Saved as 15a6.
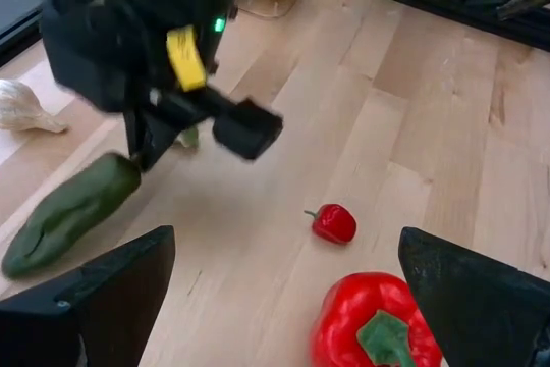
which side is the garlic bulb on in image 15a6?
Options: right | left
left
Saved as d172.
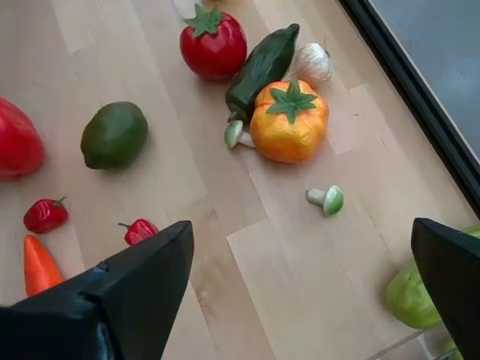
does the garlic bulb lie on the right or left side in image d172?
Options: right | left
right
